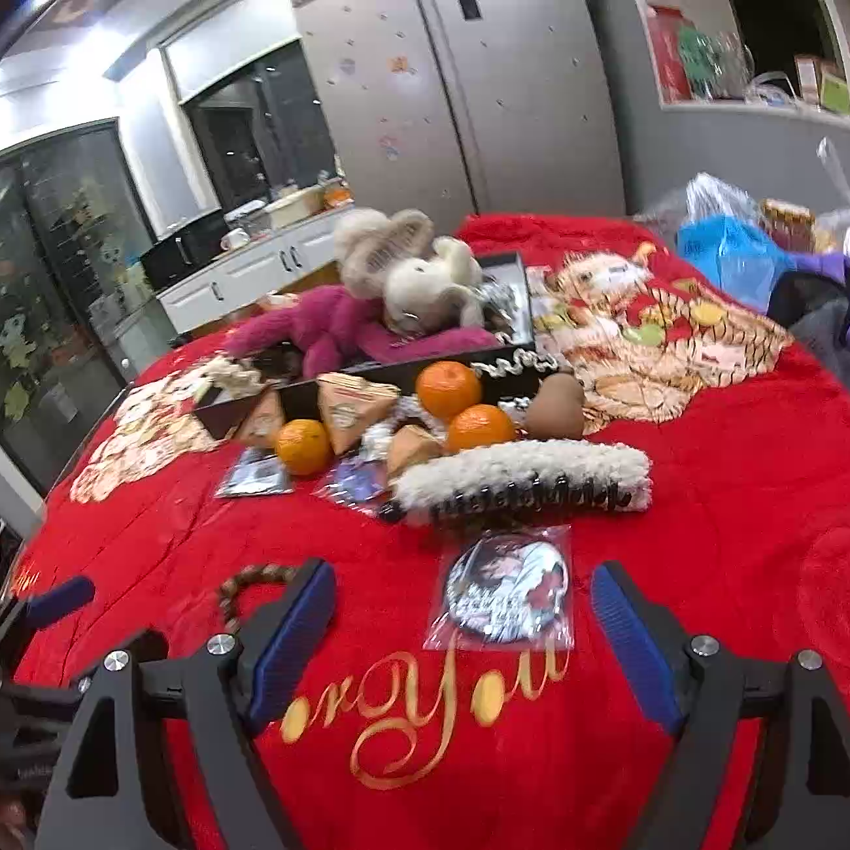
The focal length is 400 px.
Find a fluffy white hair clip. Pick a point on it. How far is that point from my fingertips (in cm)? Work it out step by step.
Where the fingertips would meet: pixel (465, 562), depth ≈ 12.9 cm
Fluffy white hair clip: pixel (526, 473), depth ≈ 18.1 cm
Ahead = object depth - fingertip depth = 18.1 - 12.9 = 5.2 cm
Right of the fingertips ≈ 2.8 cm
Down from the fingertips ≈ -2.6 cm
Total distance = √(ahead² + right² + down²) = √(5.2² + 2.8² + (-2.6)²) = 6.5 cm
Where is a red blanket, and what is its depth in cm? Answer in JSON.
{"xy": [788, 529], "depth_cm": 14.9}
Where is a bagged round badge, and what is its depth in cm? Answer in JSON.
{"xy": [504, 594], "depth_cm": 16.7}
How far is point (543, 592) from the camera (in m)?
0.163
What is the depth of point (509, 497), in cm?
18.4
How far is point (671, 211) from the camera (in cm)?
51.3
